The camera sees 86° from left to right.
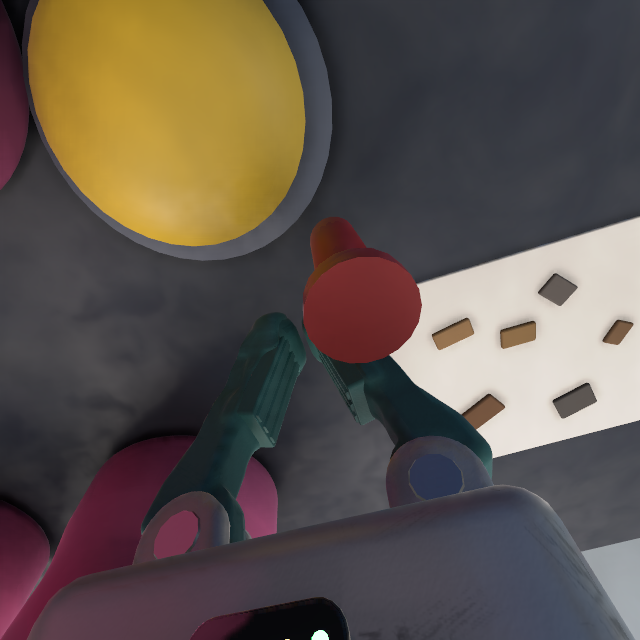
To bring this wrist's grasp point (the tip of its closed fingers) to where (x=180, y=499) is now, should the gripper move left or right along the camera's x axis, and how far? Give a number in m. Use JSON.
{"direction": "left", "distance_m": 0.023}

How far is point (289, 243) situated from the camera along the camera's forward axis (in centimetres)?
15.0

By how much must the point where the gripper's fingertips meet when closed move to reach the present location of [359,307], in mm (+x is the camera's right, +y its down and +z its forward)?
(14, -6, -55)

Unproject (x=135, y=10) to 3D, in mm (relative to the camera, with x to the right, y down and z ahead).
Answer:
(-47, -79, 87)

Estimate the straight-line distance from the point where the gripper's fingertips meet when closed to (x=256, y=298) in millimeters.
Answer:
47

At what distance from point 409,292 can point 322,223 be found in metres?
0.053

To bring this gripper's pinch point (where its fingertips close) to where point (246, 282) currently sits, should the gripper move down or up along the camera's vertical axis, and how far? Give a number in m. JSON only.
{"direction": "up", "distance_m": 0.021}

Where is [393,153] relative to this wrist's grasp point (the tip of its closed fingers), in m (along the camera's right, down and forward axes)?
(0.035, -0.069, 0.013)

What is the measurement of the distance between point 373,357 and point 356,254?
2.3 cm

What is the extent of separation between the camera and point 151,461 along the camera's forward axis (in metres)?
0.176

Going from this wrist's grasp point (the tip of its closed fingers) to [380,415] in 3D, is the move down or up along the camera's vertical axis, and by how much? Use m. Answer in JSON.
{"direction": "down", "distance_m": 0.020}

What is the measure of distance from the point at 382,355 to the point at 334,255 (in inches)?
0.94

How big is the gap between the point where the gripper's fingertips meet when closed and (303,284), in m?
0.041

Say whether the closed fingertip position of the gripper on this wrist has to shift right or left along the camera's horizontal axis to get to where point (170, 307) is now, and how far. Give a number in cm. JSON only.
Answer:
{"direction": "left", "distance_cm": 6.4}

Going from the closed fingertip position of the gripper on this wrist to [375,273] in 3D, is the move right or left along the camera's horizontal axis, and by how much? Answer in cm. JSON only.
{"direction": "right", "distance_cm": 1.6}

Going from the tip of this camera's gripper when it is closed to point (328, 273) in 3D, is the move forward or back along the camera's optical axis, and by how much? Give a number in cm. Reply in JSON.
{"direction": "back", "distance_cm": 5.9}

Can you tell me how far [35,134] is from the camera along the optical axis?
12.4cm

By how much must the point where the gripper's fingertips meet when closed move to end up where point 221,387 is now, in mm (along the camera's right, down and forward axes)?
(-47, 33, 61)

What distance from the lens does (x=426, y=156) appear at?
0.137 meters

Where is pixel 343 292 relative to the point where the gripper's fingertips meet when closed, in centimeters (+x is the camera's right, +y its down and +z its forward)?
(1.1, -0.9, -5.7)
